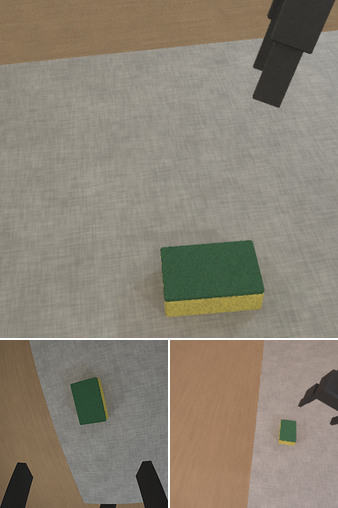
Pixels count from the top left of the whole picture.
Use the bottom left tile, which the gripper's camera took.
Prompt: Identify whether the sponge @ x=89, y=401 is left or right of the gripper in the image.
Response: Pretty sure it's right.

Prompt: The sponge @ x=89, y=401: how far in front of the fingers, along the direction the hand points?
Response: Looks like 21.8 centimeters.

